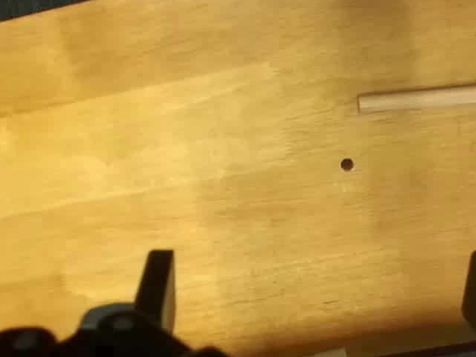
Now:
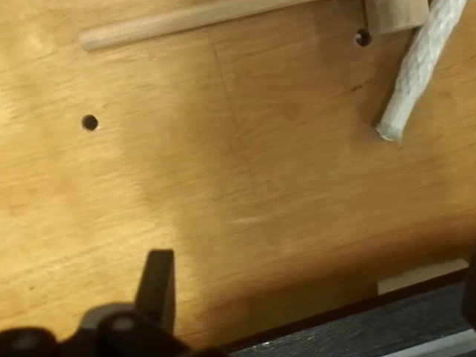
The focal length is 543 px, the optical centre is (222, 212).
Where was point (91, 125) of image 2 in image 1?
[348, 166]
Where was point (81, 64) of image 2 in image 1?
[351, 120]
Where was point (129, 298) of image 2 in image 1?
[348, 300]
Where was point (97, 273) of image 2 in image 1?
[327, 278]
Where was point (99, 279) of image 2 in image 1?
[328, 282]
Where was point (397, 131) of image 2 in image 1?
out of view
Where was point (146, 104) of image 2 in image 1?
[395, 156]
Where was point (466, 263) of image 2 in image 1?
out of view
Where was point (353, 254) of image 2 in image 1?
out of view
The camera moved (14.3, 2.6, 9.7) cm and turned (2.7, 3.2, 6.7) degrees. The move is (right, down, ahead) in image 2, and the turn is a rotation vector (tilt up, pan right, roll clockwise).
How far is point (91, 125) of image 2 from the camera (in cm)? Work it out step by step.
In image 1: (348, 166)
Lens distortion: small
Corrected for the turn = (348, 166) rotated by (-2.7, -3.2, -6.7) degrees = (311, 180)
Disparity in x = 311 − 91 = 220 px
Pixels from centre = 311 − 222 = 89 px
Depth = (focal length × move right − pixels from centre × move ahead) / disparity = (543 × 14.3 − 89 × 9.7) / 220 = (7764.9 − 863.3) / 220 = 6901.6 / 220 = 31.4 cm
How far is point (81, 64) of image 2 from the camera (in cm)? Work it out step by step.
In image 1: (351, 120)
Lens distortion: small
Corrected for the turn = (351, 120) rotated by (-2.7, -3.2, -6.7) degrees = (309, 135)
Disparity in x = 309 − 81 = 228 px
Pixels from centre = 309 − 222 = 87 px
Depth = (focal length × move right − pixels from centre × move ahead) / disparity = (543 × 14.3 − 87 × 9.7) / 228 = (7764.9 − 843.9) / 228 = 6921 / 228 = 30.4 cm
